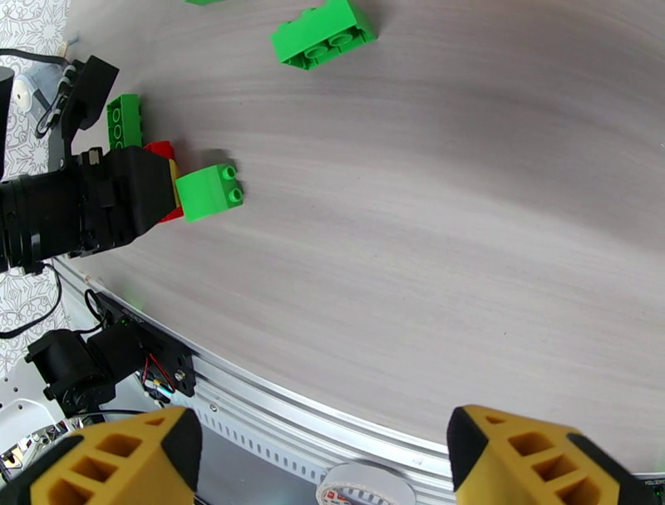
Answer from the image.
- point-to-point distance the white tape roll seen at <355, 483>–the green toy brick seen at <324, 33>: 31.4 cm
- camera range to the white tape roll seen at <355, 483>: 24.3 cm
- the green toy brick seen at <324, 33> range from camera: 14.6 cm
